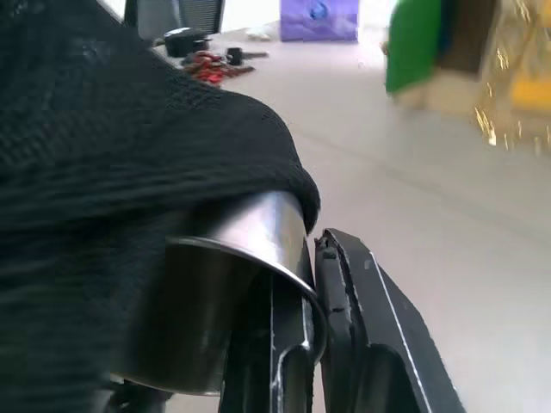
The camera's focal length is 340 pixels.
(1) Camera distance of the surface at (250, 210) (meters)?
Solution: Depth: 0.067 meters.
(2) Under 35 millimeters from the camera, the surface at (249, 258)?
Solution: No.
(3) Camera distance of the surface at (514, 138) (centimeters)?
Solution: Around 24.4 centimeters.
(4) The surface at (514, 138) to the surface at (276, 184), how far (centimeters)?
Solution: They're about 24.5 centimeters apart.
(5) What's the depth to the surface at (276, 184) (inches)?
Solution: Close to 3.1 inches.
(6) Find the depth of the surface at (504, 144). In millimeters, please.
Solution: Estimated at 244 millimeters.
